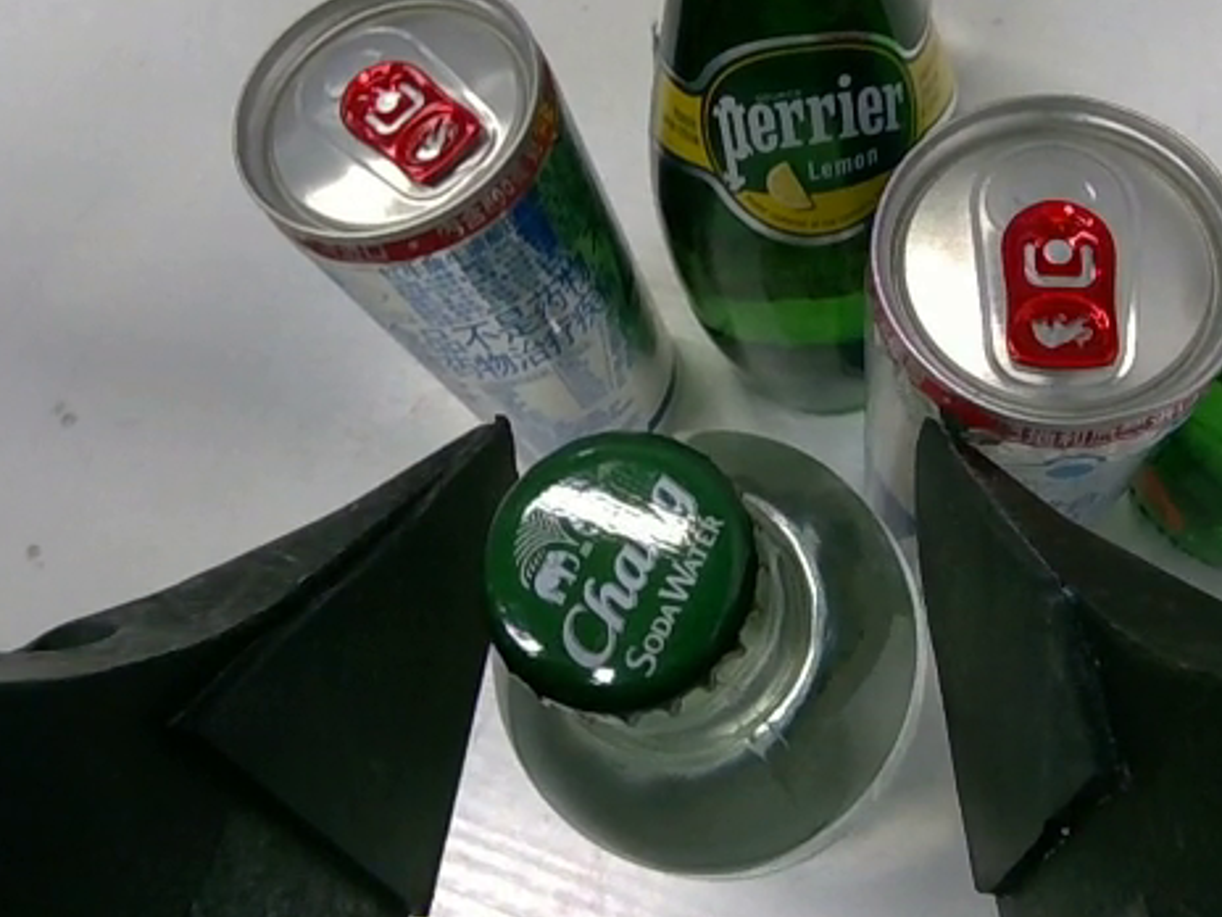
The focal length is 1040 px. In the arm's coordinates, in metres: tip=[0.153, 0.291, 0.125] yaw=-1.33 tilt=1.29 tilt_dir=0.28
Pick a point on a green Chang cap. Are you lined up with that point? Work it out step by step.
Green Chang cap: at (654, 586)
Spot straight below the gripper: (712, 457)
Gap right in the image ≈ 0.004 m
Gap up in the image ≈ -0.027 m
Image right, in the arm's axes = (cos(yaw), sin(yaw)) = (cos(-1.33), sin(-1.33)) = (0.238, -0.971)
Image up, in the arm's axes = (-sin(yaw), cos(yaw)) = (0.971, 0.238)
Move = gap right · image right + gap up · image up = 0.004 · (0.238, -0.971) + (-0.027) · (0.971, 0.238) = (-0.025, -0.010) m
Goal = tip + move = (0.153, 0.291) + (-0.025, -0.010) = (0.128, 0.281) m
Length of the move = √((-0.025)² + (-0.010)²) = 0.027 m
Lined up (within 0.02 m)? 0.027 ≥ 0.02, so no
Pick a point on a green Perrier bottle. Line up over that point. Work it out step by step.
Green Perrier bottle: at (794, 98)
Spot straight below the gripper: (712, 457)
Gap right in the image ≈ 0.013 m
Gap up in the image ≈ 0.057 m
Image right, in the arm's axes = (cos(yaw), sin(yaw)) = (cos(-1.33), sin(-1.33)) = (0.238, -0.971)
Image up, in the arm's axes = (-sin(yaw), cos(yaw)) = (0.971, 0.238)
Move = gap right · image right + gap up · image up = 0.013 · (0.238, -0.971) + 0.057 · (0.971, 0.238) = (0.058, 0.001) m
Goal = tip + move = (0.153, 0.291) + (0.058, 0.001) = (0.211, 0.292) m
Length of the move = √(0.058² + 0.001²) = 0.058 m
Lined up already (within 0.02 m)? 0.058 ≥ 0.02, so no
